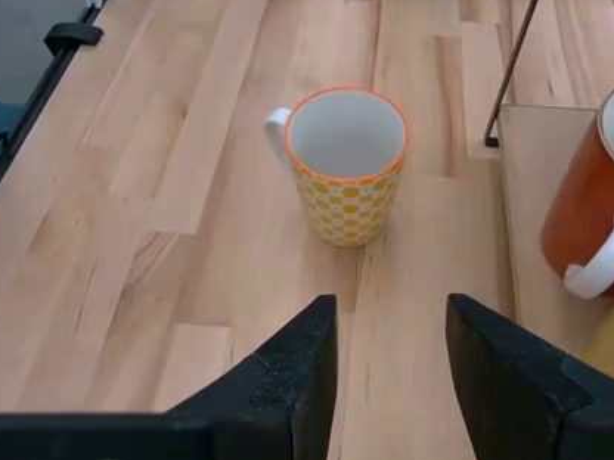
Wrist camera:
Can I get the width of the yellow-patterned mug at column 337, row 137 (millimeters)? Looks like 83mm.
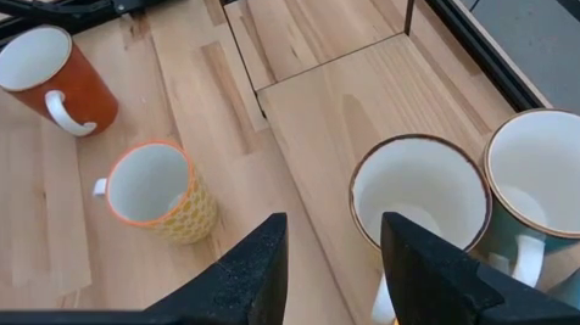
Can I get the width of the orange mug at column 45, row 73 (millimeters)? Looks like 81mm.
